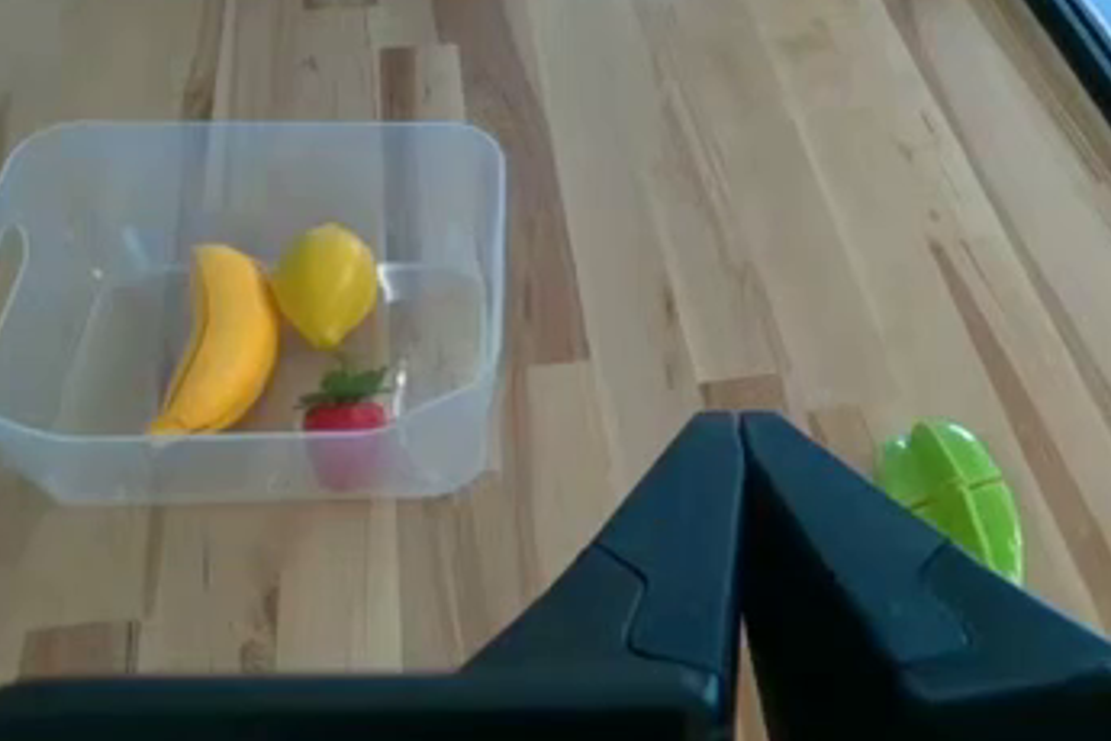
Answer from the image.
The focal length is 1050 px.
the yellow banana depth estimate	16.6 in
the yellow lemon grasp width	1.9 in
